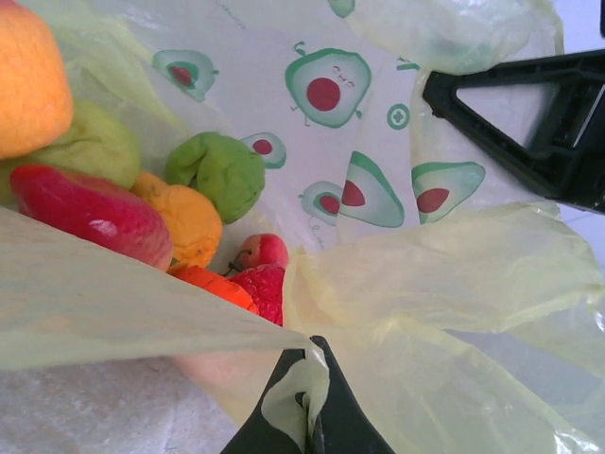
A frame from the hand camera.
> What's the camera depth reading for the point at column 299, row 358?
79 mm
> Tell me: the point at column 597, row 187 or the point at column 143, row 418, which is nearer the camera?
the point at column 597, row 187
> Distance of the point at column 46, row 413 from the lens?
186 mm
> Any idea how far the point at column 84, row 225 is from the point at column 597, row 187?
205 mm
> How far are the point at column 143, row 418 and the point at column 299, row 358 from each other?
192 mm
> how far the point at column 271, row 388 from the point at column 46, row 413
183 mm
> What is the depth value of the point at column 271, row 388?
67 mm
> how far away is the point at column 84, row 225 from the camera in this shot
150 mm
